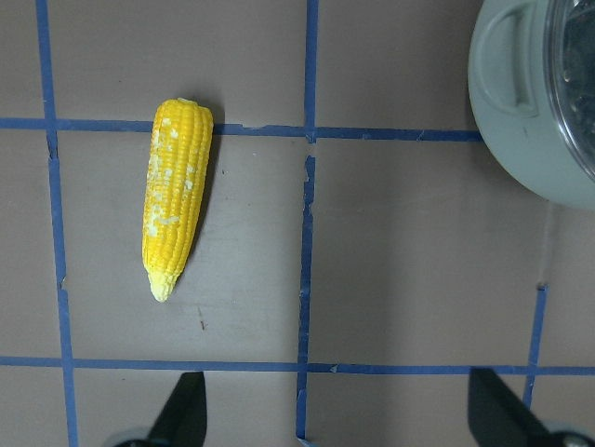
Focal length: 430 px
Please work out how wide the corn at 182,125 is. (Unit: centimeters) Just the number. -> 4.6
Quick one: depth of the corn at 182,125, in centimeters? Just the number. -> 35.0
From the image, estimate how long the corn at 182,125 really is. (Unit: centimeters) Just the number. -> 18.3
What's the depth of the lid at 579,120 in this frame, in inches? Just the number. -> 11.2
